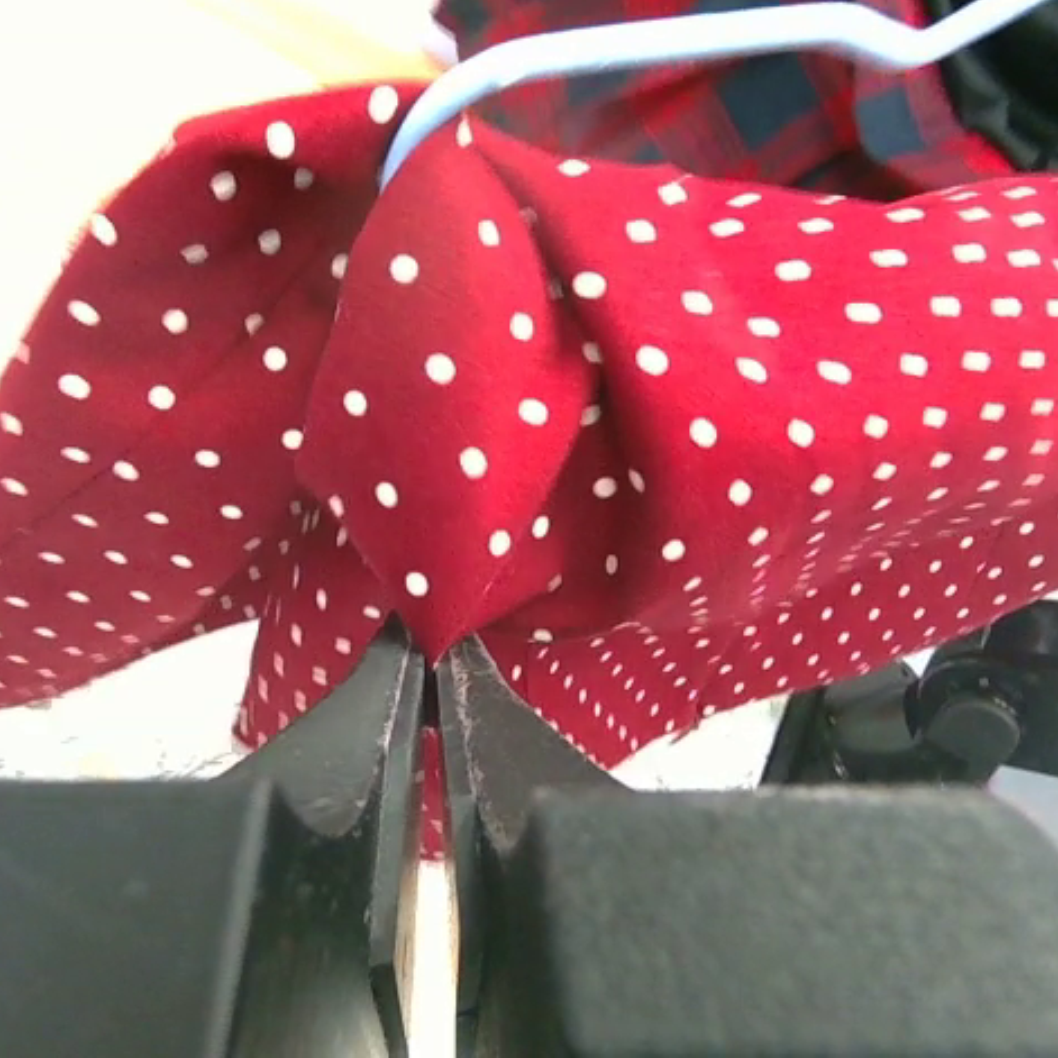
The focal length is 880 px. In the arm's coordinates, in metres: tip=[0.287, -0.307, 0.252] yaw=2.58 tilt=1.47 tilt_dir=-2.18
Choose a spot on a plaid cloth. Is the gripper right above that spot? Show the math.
Plaid cloth: pixel (823, 124)
Going straight down, the gripper lands at: (133, 879)
Gap right in the image ≈ 0.223 m
Gap up in the image ≈ 0.340 m
Image right, in the arm's axes = (cos(yaw), sin(yaw)) = (cos(2.58), sin(2.58)) = (-0.846, 0.533)
Image up, in the arm's axes = (-sin(yaw), cos(yaw)) = (-0.533, -0.846)
Move = gap right * image right + gap up * image up = 0.223 * (-0.846, 0.533) + 0.340 * (-0.533, -0.846) = (-0.370, -0.169) m
Goal = tip + move = (0.287, -0.307) + (-0.370, -0.169) = (-0.083, -0.476) m
Distance to move = sqrt((-0.370)^2 + (-0.169)^2) = 0.407 m
Lined up (within 0.02 m)? 0.407 >= 0.02, so no
